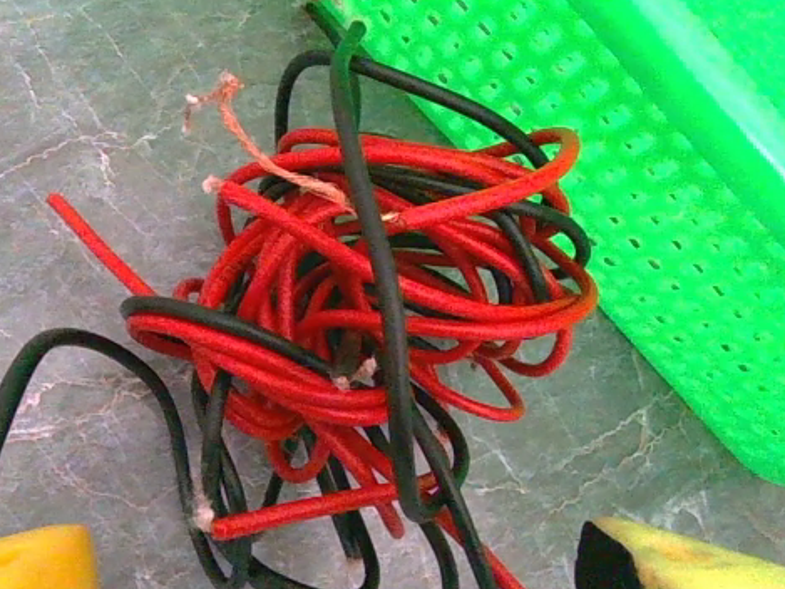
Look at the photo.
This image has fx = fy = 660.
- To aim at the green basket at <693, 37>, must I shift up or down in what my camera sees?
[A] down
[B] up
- B
